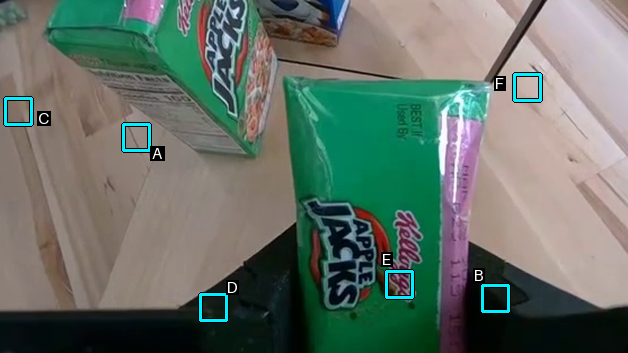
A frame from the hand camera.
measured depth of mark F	27.1 centimeters.
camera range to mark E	7.0 centimeters.
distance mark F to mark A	31.2 centimeters.
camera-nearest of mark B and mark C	Mark B.
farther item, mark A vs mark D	Mark A.
